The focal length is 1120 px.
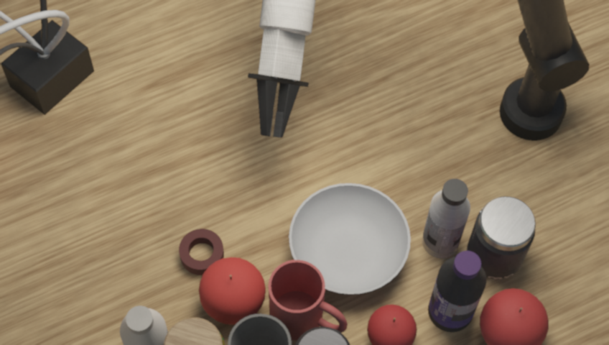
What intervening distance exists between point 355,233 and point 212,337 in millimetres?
275

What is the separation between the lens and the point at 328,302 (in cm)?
140.8

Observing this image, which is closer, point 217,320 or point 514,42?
point 217,320

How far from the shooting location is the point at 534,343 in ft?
4.358

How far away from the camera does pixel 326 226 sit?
145.1 cm

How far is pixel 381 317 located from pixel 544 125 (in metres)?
0.359

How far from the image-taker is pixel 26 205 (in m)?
1.465

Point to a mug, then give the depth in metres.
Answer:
(301, 294), 1.408 metres

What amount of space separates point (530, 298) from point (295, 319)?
0.282m

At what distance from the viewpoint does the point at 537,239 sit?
1.453 metres

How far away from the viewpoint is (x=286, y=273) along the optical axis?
1353mm

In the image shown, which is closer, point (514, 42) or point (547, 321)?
point (547, 321)

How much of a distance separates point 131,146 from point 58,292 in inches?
8.86

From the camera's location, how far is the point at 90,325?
1.389m

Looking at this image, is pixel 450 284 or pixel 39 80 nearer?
pixel 450 284

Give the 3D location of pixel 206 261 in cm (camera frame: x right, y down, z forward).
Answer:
(-12.3, 11.3, 141.1)

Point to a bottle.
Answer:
(457, 292)

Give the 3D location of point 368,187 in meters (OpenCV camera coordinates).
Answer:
(0.082, 0.020, 1.438)

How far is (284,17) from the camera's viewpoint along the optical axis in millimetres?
1342
